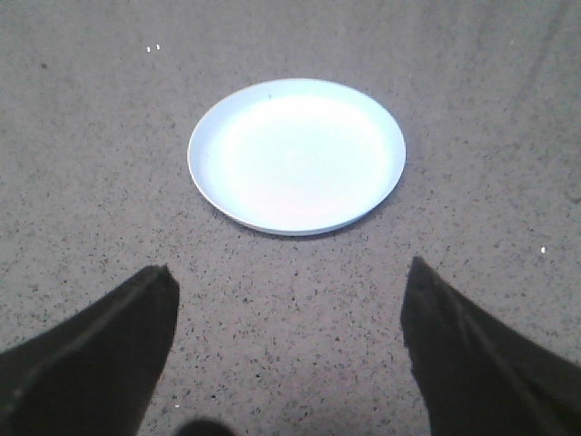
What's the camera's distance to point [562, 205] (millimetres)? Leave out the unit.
351
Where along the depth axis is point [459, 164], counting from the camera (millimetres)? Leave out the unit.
384
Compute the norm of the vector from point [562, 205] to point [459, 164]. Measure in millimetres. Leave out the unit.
82
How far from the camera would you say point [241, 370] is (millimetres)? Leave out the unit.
278
